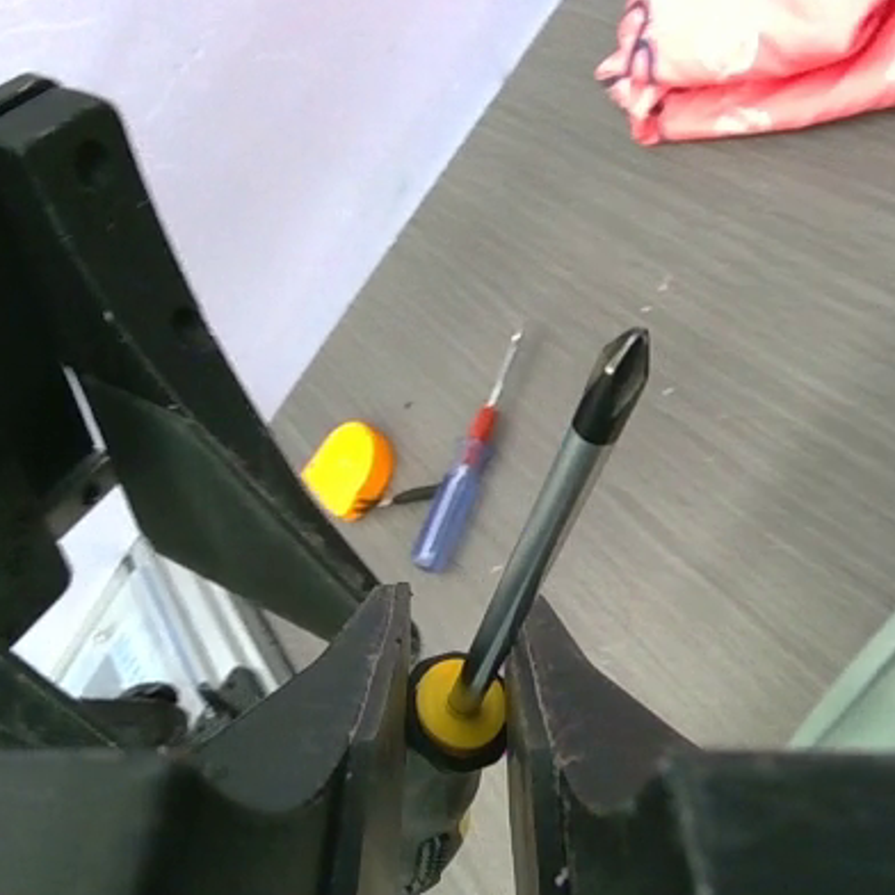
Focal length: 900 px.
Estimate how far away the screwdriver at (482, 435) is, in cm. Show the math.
Actual span ≈ 14.9 cm
Opposite edges: (426, 570), (520, 345)
Apparent span = √((520 - 426)² + (570 - 345)²) = 244 px
Distance from the camera = focal length · actual span / apparent span = 900 · 14.9 / 244 = 55.0 cm
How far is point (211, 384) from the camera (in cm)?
16.7
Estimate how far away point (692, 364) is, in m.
0.465
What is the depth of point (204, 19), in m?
0.582
